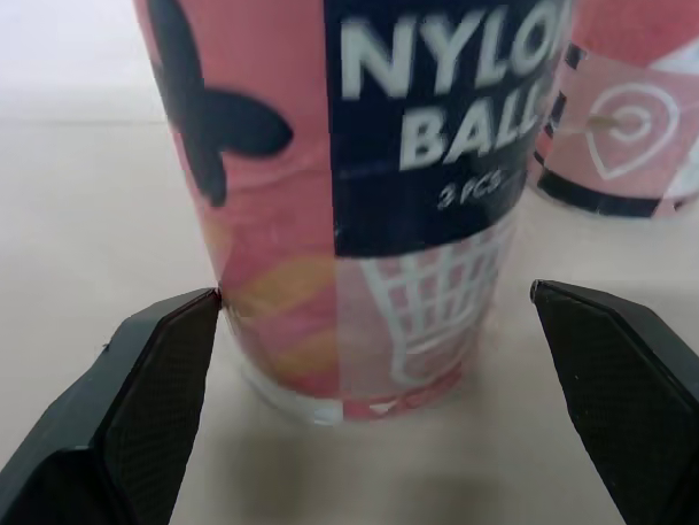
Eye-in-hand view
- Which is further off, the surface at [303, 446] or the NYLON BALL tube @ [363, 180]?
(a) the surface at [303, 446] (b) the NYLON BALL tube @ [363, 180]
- a
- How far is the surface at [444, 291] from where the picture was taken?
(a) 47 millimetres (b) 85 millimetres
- b
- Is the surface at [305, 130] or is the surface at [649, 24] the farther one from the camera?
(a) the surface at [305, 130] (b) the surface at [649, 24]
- b
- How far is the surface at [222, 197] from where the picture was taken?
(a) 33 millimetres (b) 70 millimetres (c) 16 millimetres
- b
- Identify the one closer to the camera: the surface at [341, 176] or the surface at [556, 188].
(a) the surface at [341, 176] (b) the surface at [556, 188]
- a
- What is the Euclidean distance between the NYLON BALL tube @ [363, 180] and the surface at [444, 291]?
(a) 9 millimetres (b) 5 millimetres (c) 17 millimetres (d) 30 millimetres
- d
